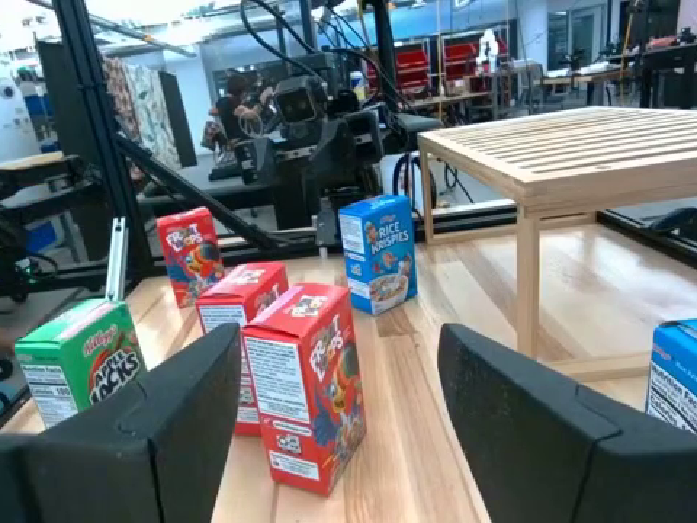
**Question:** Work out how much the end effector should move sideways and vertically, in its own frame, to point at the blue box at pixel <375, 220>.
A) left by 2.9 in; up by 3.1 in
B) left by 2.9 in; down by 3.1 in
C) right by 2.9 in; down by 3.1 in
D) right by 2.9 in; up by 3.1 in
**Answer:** C) right by 2.9 in; down by 3.1 in

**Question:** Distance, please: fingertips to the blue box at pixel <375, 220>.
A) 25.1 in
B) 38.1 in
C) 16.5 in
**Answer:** C) 16.5 in

